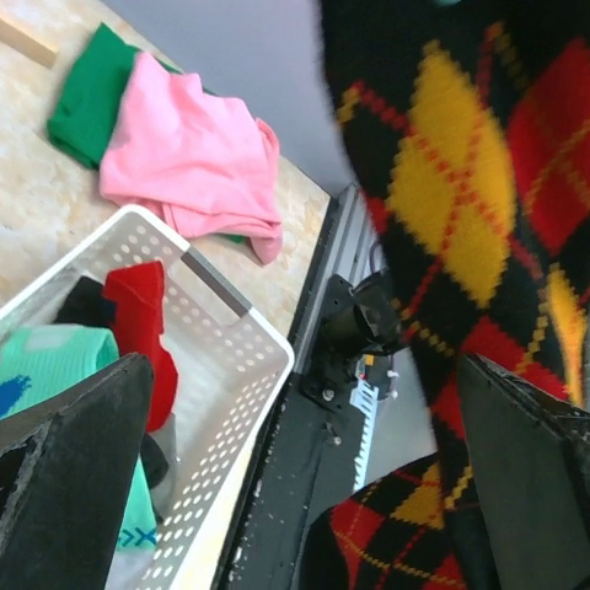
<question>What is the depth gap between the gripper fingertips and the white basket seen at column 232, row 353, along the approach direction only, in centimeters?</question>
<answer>21.6 cm</answer>
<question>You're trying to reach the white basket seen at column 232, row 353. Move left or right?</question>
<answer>left</answer>
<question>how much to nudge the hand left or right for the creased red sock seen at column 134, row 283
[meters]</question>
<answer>left by 0.137 m</answer>
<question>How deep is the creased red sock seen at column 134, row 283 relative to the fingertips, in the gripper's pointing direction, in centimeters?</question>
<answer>20.6 cm</answer>
